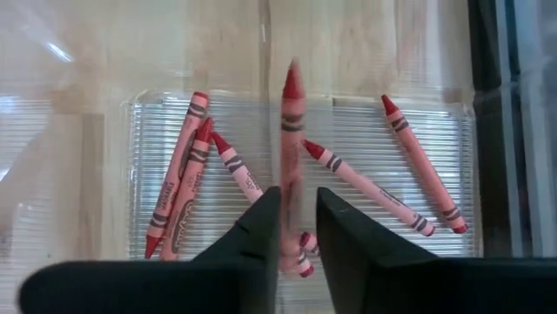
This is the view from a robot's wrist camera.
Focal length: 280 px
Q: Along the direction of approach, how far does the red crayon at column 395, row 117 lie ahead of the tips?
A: about 7.0 cm
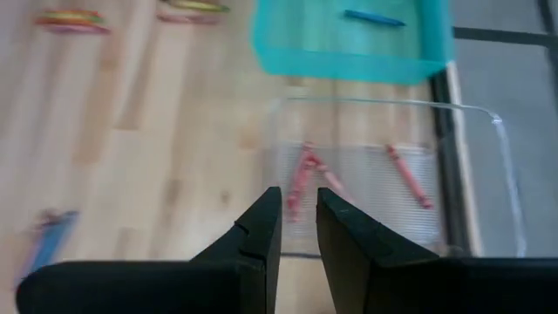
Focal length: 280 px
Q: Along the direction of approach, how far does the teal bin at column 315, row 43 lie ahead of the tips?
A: about 36.2 cm
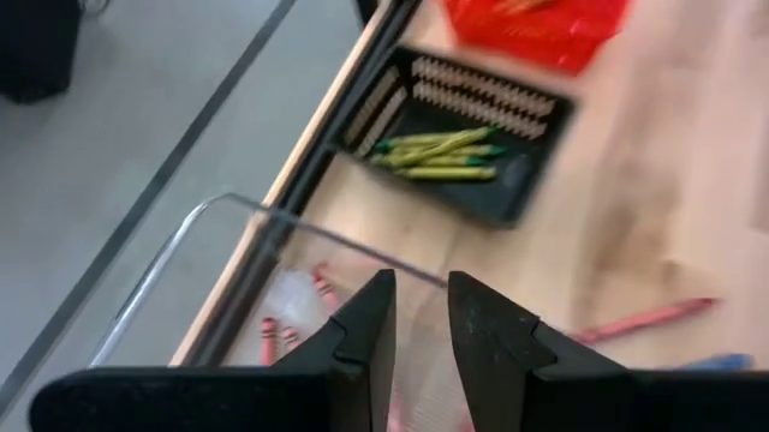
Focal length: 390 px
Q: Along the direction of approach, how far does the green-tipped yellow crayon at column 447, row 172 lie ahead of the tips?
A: about 21.4 cm
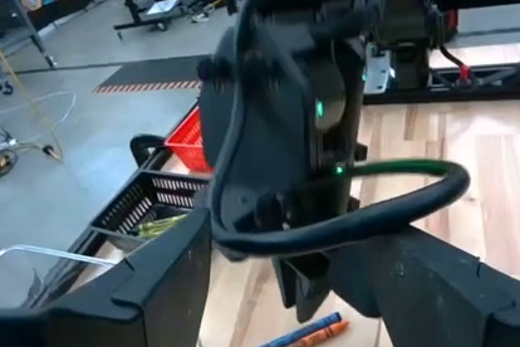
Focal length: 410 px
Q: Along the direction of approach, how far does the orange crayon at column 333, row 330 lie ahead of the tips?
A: about 19.0 cm
